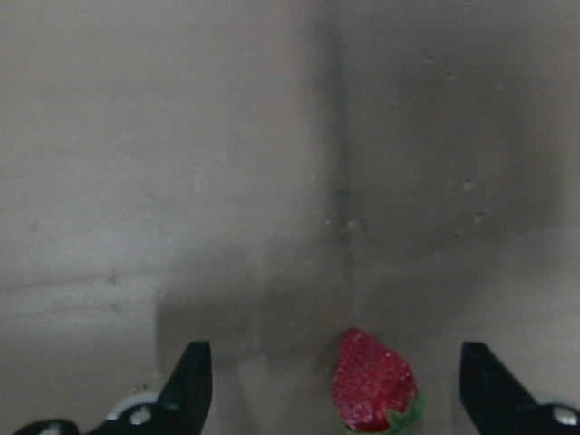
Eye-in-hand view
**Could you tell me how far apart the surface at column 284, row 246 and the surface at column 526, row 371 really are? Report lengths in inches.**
4.4in.

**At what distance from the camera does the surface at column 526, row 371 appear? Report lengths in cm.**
16.7cm.

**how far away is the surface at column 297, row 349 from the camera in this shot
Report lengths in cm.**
14.9cm.

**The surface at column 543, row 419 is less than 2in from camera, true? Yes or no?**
No.

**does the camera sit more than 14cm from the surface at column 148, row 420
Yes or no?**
No.

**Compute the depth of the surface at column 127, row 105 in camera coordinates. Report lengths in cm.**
13.3cm.

